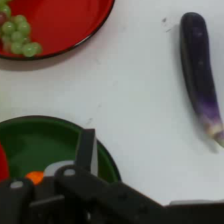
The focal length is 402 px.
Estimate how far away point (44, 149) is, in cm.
50.1
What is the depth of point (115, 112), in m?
0.528
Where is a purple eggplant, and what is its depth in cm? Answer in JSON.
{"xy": [201, 74], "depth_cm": 50.9}
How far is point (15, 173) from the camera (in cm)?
48.9
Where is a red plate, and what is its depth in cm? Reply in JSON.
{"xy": [71, 4], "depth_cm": 61.2}
